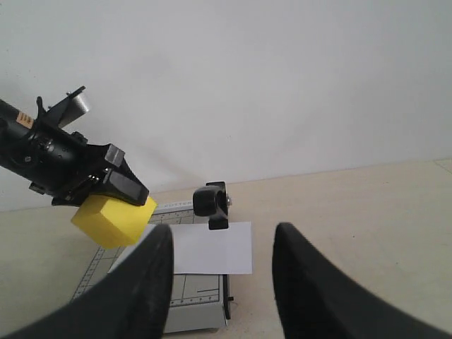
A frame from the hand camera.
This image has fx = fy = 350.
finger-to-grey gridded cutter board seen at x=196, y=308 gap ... 28.3 cm
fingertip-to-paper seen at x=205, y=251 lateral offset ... Left by 2.2 cm
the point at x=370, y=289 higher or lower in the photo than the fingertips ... Lower
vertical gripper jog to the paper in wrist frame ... Down by 20.6 cm
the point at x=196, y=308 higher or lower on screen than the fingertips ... Lower
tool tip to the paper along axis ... 28.2 cm
